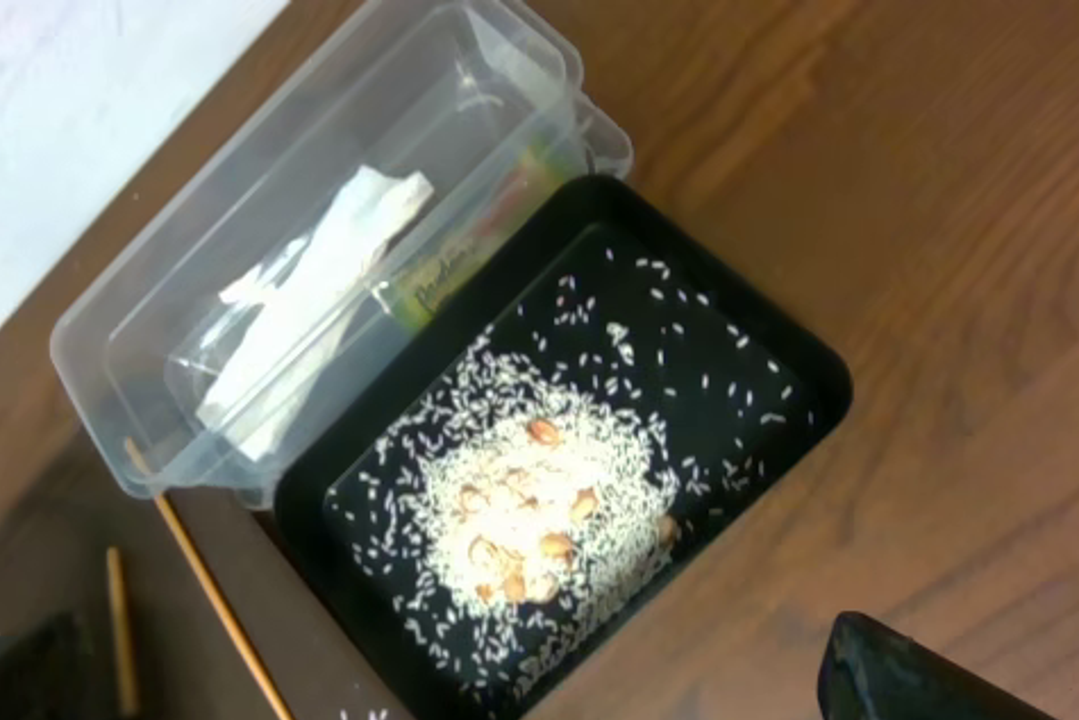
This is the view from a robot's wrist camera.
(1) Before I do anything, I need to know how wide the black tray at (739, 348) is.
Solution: Around 190 mm.
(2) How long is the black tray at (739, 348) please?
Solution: Around 287 mm.
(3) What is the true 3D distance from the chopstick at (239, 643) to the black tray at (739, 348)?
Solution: Around 341 mm.
